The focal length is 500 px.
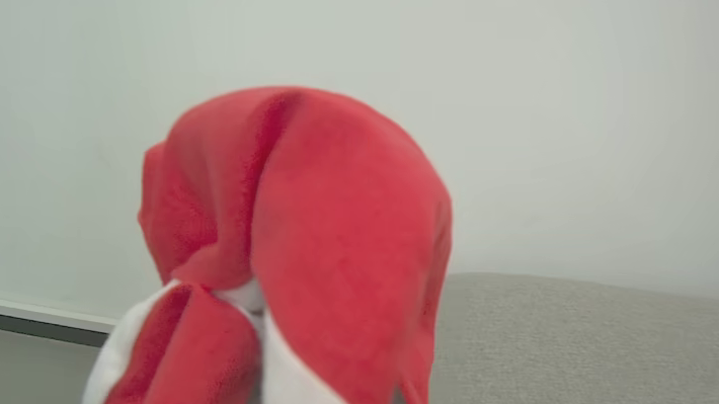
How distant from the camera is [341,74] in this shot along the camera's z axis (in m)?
0.60

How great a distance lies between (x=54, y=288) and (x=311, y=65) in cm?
59.7

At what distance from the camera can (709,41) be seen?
532 mm

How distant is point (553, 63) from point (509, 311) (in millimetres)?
282

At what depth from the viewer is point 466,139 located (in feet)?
2.00

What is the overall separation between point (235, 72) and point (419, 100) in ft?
0.73

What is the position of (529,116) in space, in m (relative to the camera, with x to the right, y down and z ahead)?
(0.190, -0.095, 0.590)

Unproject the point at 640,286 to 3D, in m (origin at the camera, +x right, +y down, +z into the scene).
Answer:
(0.364, 0.109, 0.647)

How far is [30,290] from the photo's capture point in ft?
2.69

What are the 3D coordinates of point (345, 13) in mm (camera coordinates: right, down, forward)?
(-17, -204, 577)

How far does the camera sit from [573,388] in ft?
1.14

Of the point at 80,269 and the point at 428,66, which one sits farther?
the point at 80,269

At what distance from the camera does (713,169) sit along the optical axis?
1.900ft

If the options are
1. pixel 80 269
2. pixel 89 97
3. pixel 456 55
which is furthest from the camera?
pixel 80 269

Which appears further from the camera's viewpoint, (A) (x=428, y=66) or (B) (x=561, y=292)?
(A) (x=428, y=66)

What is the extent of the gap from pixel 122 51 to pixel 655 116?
0.63 metres

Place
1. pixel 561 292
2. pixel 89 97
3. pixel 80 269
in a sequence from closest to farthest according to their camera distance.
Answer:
pixel 561 292, pixel 89 97, pixel 80 269

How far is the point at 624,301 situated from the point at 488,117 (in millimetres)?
251

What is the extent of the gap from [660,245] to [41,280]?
942 mm

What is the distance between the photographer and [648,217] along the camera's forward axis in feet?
2.00

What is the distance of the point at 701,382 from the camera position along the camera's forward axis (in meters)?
0.35

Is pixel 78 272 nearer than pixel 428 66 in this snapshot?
No

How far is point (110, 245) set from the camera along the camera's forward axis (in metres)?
0.75
